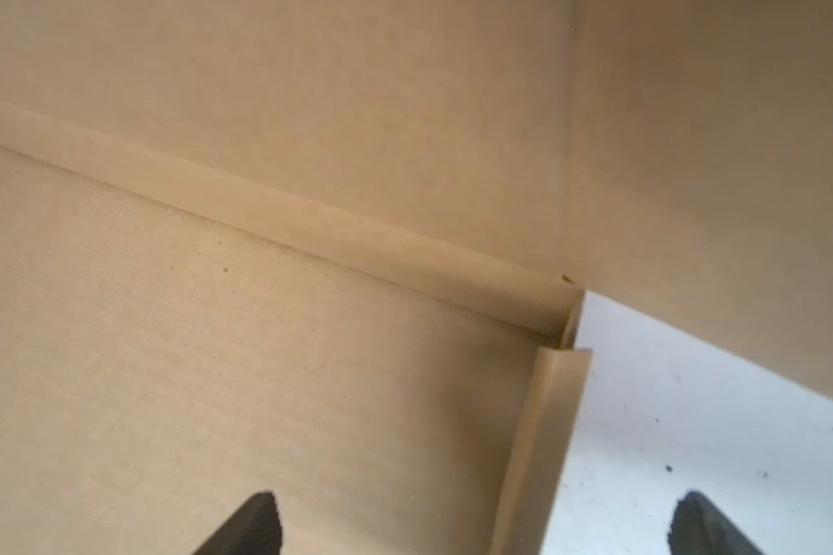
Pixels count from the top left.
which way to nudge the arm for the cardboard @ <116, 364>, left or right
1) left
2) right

1

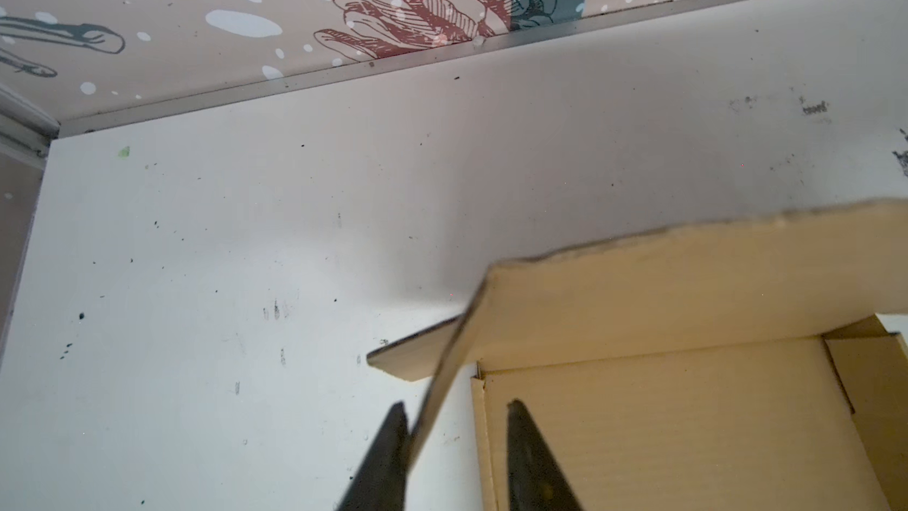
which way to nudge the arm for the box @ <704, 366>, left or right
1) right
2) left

1

